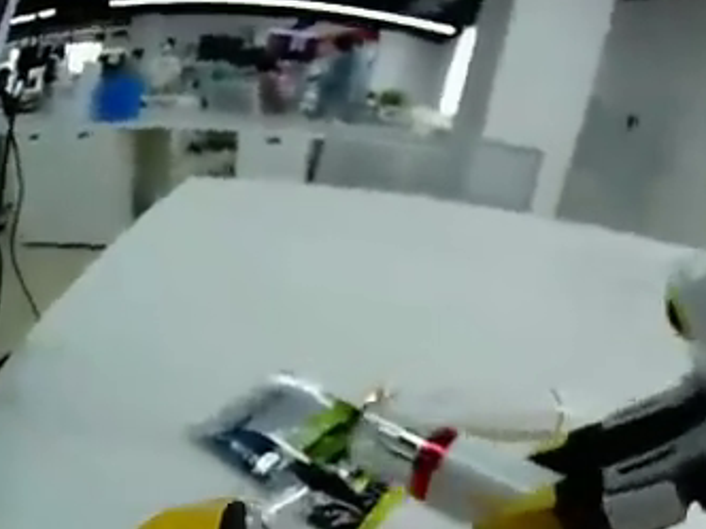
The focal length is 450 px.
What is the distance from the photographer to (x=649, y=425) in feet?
0.59

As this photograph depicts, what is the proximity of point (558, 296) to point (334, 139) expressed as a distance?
85.4 centimetres

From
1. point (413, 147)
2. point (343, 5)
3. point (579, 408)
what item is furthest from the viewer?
point (343, 5)

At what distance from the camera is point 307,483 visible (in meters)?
0.29

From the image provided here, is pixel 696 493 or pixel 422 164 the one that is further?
pixel 422 164

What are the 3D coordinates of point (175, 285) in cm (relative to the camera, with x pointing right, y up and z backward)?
(-23.1, -2.1, -54.9)

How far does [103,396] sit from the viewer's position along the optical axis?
1.126ft

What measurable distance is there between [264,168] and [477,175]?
110.1 cm

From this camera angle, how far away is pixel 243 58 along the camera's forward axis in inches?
196.46

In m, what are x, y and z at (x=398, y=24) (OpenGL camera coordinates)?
(0.428, 3.315, -5.593)

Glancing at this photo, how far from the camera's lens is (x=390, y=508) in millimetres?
272

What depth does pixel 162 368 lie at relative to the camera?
393mm

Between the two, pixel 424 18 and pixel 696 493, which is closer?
pixel 696 493

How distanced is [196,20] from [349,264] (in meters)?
5.99

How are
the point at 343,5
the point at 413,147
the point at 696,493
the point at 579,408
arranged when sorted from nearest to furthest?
1. the point at 696,493
2. the point at 579,408
3. the point at 413,147
4. the point at 343,5

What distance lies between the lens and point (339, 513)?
0.27m

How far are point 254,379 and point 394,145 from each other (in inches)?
41.45

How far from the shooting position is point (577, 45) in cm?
237.8

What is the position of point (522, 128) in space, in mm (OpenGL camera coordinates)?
(1027, 889, -2634)

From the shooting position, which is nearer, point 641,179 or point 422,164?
point 422,164

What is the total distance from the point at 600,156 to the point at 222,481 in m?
3.58

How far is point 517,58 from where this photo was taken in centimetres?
243.8

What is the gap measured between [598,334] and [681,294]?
467mm
